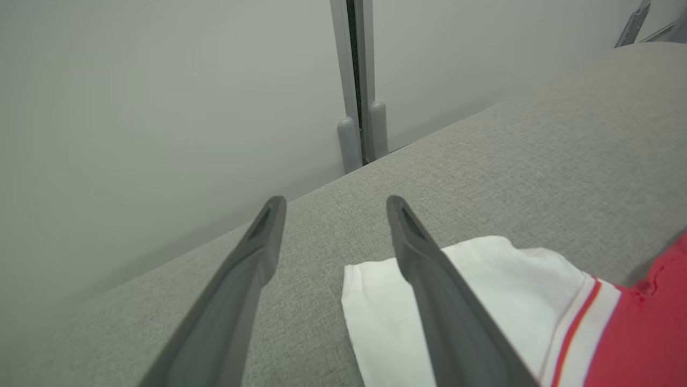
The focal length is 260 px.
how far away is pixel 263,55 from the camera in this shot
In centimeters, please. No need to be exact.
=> 39 cm, roughly.
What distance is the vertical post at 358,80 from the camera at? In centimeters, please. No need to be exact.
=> It's roughly 49 cm from the lens.
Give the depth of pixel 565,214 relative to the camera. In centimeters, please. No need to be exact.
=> Close to 20 cm.
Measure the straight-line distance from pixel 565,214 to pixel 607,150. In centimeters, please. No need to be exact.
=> About 11 cm.
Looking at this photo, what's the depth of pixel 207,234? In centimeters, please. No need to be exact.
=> The depth is 53 cm.
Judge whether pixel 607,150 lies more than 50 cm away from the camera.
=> no
